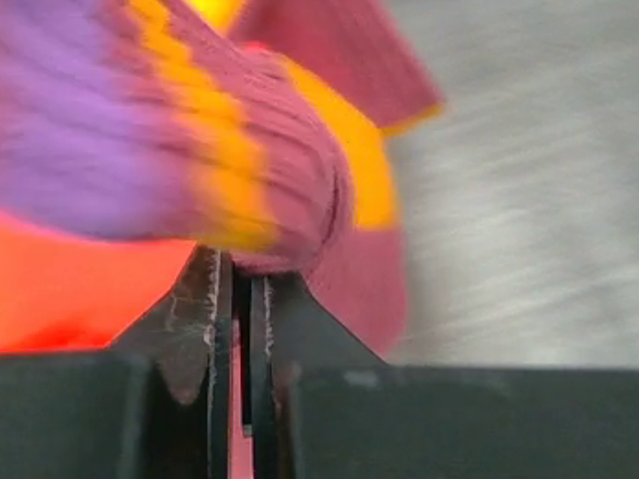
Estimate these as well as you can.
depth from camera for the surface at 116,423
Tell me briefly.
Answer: Looks like 3.6 cm.
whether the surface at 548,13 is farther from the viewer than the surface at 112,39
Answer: Yes
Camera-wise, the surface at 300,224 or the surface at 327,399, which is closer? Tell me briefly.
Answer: The surface at 327,399, it seems.
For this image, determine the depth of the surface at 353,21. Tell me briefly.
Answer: About 26.2 cm from the camera.
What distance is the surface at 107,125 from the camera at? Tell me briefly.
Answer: It's 9.5 cm away.
